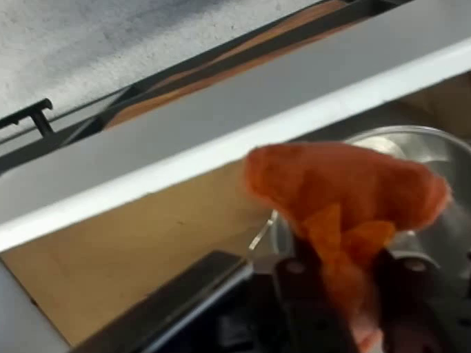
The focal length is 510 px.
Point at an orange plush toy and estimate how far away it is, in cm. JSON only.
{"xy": [348, 193], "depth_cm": 14.2}
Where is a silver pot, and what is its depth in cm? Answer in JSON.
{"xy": [465, 227], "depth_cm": 26.3}
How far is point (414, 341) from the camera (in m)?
0.102
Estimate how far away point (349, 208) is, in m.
0.141
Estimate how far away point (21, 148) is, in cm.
55.0
